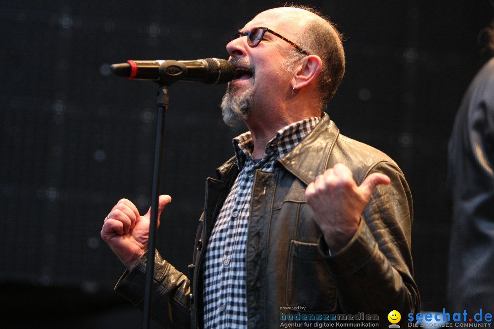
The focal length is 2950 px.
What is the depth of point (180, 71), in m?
6.142
